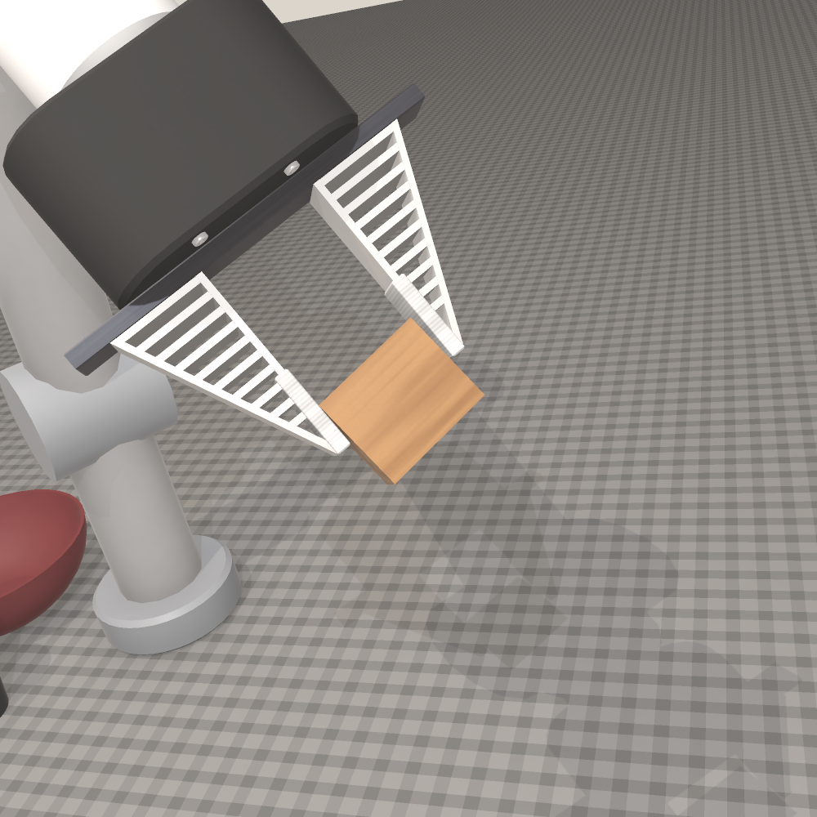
Query: How far does the camera sit from the block @ (x=400, y=402)? Reply in plain English.
Result: Approximately 293 mm.
Query: depth of pixel (x=373, y=588)
Reply in plain English.
Result: It's roughly 770 mm from the lens.
Query: nearer the camera? pixel (x=51, y=246) or pixel (x=51, y=551)
Reply in plain English.
Result: Pretty sure it's pixel (x=51, y=246).
Query: Depth comparison between pixel (x=11, y=21) and pixel (x=136, y=533): which is farther? Reply in plain English.
Result: Pixel (x=136, y=533).
Query: how far is the block @ (x=400, y=402) from pixel (x=502, y=127) in real life
Reply in plain English.
Result: The distance is about 1839 mm.
Query: does pixel (x=113, y=350) sit closer to the lens than pixel (x=502, y=127) does
Result: Yes
